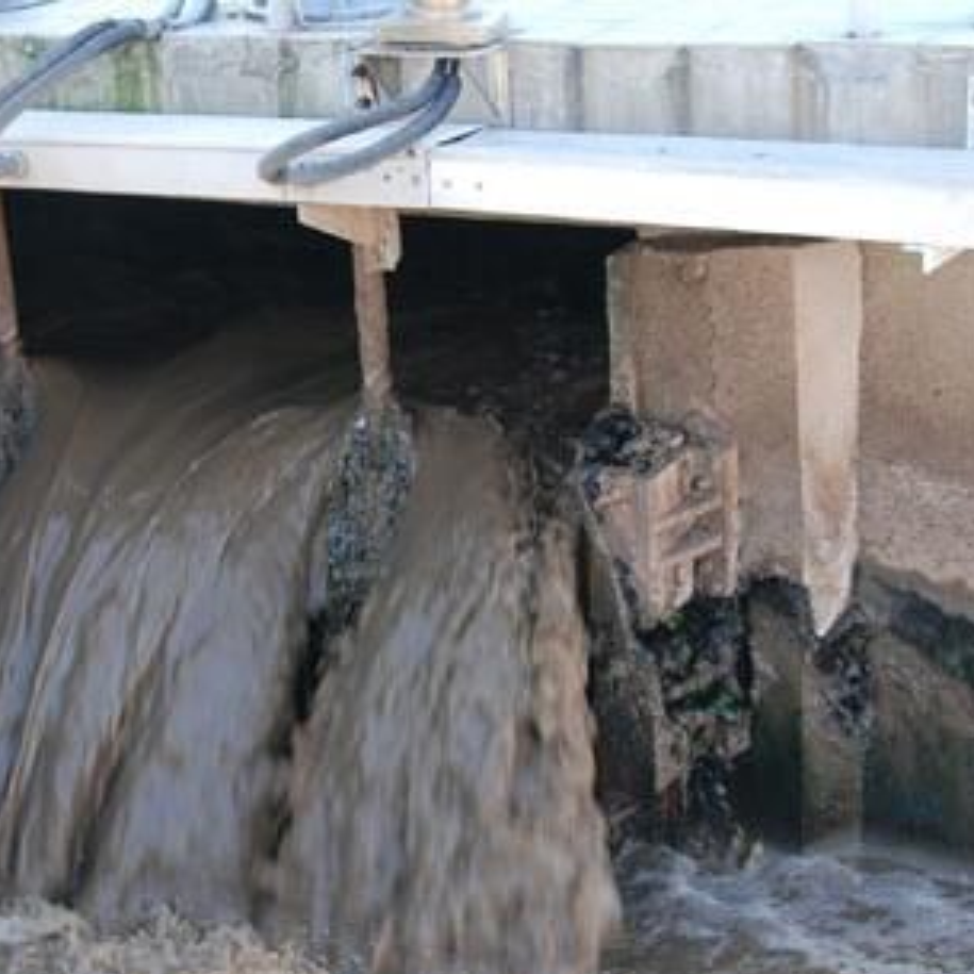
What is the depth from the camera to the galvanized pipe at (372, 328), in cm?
519.5
